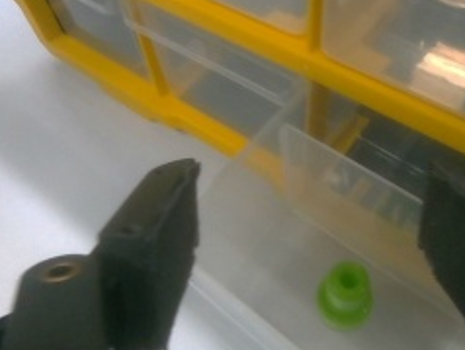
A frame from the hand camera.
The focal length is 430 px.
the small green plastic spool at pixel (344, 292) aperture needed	25 millimetres
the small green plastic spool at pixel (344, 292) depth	178 millimetres
